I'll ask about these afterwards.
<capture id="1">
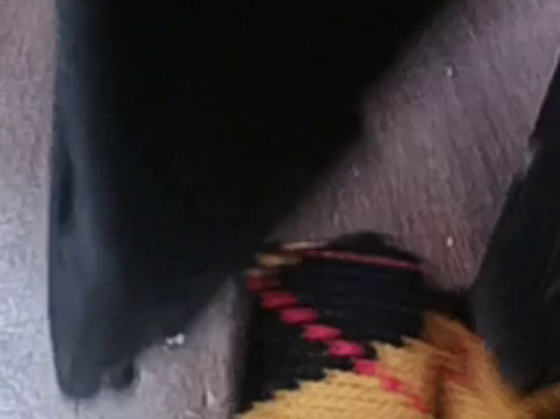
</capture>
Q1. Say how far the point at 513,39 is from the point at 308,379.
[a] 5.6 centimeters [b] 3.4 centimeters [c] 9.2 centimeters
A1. c

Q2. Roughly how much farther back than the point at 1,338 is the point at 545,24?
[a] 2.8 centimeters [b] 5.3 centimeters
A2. a

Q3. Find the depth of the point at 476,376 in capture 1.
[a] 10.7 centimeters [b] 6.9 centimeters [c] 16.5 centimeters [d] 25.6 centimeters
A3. a

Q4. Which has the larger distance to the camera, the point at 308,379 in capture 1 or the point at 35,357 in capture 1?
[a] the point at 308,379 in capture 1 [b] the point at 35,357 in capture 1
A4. b

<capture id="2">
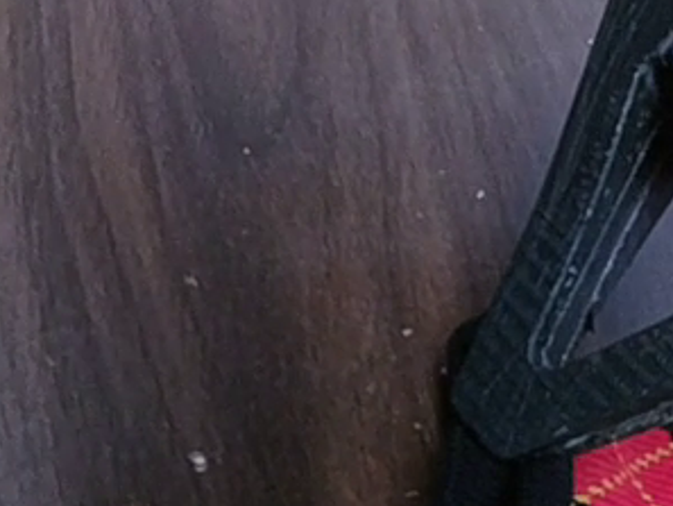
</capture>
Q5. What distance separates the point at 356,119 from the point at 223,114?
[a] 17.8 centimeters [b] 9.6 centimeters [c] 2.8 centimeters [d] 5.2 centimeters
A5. c

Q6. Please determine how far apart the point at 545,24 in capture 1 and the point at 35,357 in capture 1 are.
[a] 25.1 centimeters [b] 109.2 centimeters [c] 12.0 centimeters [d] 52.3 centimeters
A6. c

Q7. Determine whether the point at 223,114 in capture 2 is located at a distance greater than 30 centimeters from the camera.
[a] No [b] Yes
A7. a

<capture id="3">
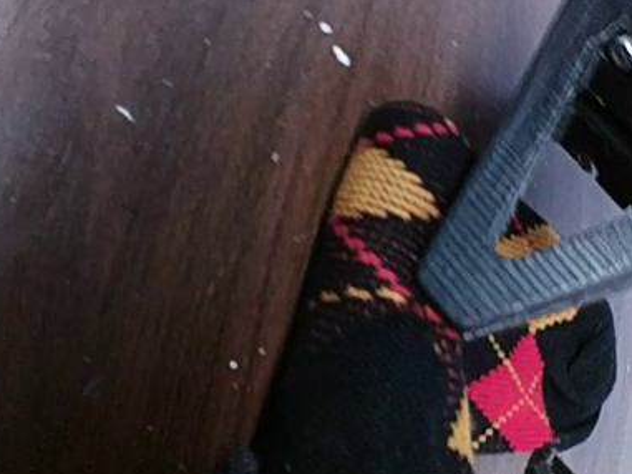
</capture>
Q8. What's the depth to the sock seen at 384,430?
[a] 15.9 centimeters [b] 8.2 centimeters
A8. b

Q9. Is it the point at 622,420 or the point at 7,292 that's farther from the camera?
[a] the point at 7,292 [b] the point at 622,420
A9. b

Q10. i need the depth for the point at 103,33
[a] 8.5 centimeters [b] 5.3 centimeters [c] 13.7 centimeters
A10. a

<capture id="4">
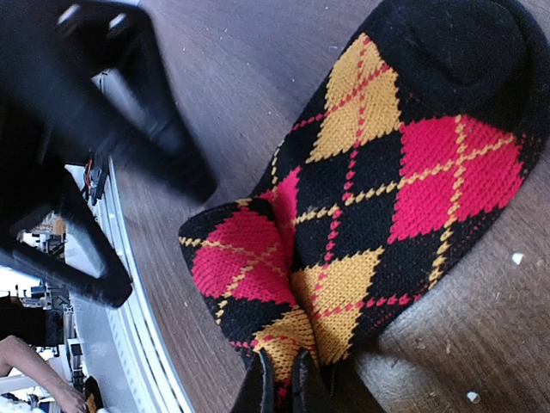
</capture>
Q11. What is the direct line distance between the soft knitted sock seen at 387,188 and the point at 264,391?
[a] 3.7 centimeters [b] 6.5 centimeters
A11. b

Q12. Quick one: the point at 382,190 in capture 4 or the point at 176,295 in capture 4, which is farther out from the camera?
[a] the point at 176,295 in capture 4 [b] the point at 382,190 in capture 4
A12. a

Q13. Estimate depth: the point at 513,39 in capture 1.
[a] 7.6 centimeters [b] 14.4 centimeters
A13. b

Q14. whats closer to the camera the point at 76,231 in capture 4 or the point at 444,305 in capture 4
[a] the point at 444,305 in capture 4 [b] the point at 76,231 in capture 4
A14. a

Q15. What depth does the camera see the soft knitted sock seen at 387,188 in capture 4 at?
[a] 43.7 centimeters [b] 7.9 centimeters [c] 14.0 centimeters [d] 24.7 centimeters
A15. b

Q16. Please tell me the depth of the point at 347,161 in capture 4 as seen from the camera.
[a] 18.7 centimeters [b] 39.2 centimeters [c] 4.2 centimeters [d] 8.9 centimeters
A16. d

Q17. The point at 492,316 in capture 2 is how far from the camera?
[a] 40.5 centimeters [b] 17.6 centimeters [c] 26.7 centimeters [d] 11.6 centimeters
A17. d

